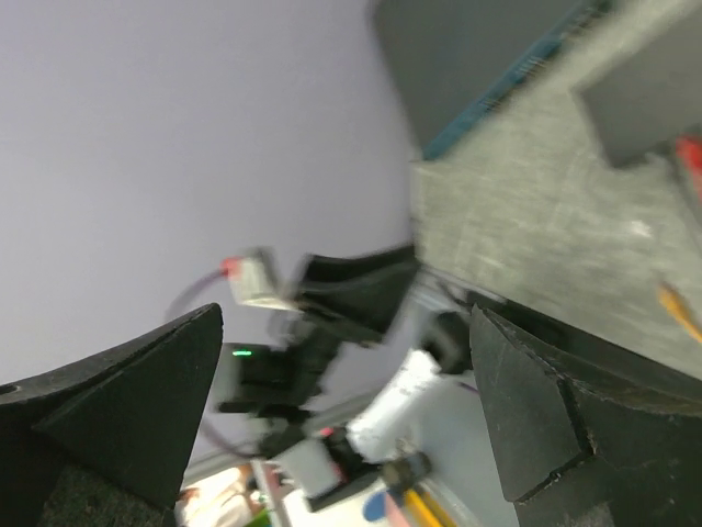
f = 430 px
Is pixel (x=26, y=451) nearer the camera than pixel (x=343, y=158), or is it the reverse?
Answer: pixel (x=26, y=451)
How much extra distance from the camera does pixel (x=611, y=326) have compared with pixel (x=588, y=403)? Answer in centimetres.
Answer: 44.2 centimetres
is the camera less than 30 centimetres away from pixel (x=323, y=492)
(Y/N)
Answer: N
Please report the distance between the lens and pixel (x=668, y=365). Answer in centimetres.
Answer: 46.1 centimetres
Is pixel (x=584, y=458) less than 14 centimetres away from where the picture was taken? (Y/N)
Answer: Y
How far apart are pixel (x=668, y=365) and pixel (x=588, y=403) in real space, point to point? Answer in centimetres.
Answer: 49.8 centimetres
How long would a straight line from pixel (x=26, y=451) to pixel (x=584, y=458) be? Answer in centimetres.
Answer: 8.8 centimetres
